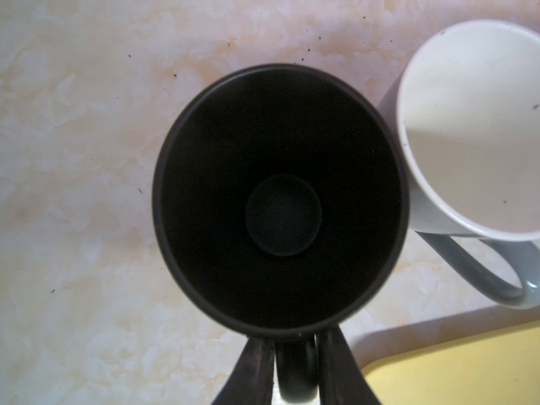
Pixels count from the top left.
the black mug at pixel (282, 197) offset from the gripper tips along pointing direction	7.9 cm
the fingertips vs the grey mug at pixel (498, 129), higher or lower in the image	lower
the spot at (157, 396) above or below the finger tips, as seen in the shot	below
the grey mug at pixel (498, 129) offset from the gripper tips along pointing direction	5.3 cm
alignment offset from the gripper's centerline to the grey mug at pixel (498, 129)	10.4 cm to the right / 6.4 cm up
